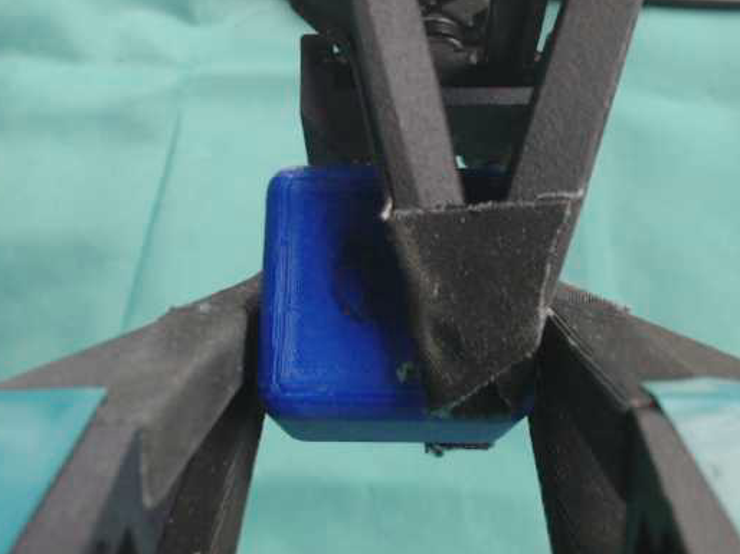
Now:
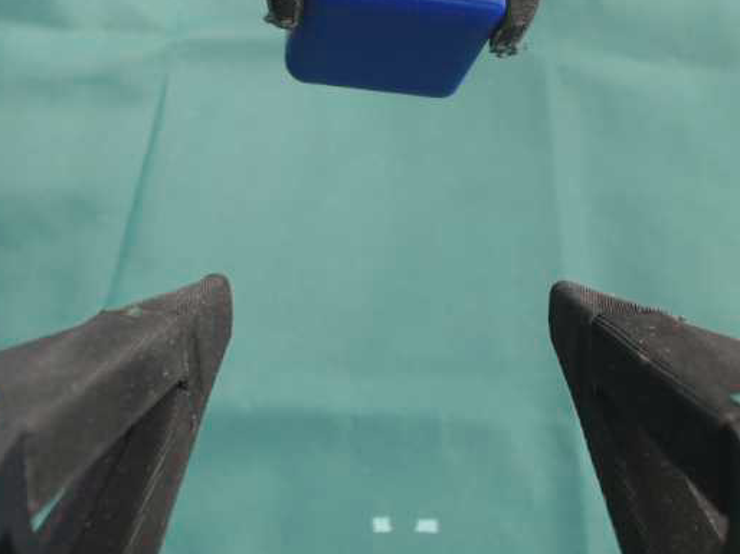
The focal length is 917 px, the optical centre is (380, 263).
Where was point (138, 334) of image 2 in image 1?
on the gripper
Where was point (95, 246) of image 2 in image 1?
[103, 295]
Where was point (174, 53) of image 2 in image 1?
[188, 89]
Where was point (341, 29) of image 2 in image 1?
moved
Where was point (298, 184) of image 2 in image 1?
hidden
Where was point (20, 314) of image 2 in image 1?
[23, 367]
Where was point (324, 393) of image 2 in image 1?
[340, 457]
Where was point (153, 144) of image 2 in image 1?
[165, 185]
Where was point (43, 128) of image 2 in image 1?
[52, 168]
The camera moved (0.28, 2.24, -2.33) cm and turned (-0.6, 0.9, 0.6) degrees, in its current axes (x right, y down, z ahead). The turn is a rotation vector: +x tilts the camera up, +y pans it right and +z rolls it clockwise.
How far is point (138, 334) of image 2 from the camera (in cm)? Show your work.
Same point in image 1: it moves with the camera, so can't triangulate
Depth ≈ 12.4 cm
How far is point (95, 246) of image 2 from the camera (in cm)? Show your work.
Same point in image 1: (103, 295)
Lens distortion: small
Corrected for the turn = (103, 295) rotated by (0.6, -0.9, -0.6) degrees = (88, 289)
Disparity in y = 289 − 246 = 43 px
Pixels from centre = 289 − 263 = 26 px
Depth = (focal length × move down − pixels from centre × move ahead) ÷ disparity = (917 × 2.24 − 26 × (-2.33)) ÷ 43 = (2054.08 − (-60.58)) ÷ 43 = 2114.66 ÷ 43 = 49.2 cm
